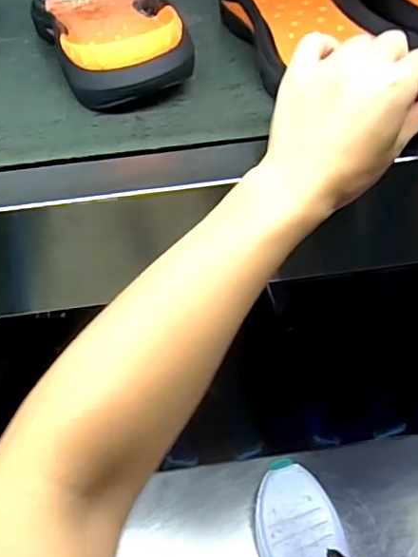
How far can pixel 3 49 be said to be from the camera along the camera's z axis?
1.604 ft

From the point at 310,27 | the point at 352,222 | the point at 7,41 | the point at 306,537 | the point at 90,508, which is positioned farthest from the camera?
the point at 352,222

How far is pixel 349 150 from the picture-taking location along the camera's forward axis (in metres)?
0.284

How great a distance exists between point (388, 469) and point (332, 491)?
0.265 ft

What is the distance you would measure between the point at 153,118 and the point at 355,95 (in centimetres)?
16.2

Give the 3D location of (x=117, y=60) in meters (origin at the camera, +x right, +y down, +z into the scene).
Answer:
(-0.063, -0.149, 0.365)

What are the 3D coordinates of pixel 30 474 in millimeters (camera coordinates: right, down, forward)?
(-66, 73, 189)

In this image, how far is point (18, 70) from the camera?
1.508ft

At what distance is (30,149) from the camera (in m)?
0.364

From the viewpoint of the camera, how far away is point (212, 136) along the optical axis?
377 millimetres

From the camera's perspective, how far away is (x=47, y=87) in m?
0.435

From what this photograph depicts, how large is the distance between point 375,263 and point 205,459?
37.4cm

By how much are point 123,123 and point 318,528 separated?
45.8cm

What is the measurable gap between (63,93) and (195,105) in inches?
4.33

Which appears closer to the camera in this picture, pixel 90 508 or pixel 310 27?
pixel 90 508

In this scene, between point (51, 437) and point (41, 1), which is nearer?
point (51, 437)

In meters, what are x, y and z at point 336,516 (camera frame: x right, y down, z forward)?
(0.136, 0.257, 0.574)

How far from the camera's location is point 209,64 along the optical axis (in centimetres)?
46.0

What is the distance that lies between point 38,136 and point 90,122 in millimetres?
39

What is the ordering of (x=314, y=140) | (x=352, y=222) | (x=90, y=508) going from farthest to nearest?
(x=352, y=222) > (x=314, y=140) > (x=90, y=508)

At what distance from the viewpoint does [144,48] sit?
1.213 feet

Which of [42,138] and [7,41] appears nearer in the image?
[42,138]

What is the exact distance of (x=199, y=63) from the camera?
0.461 meters
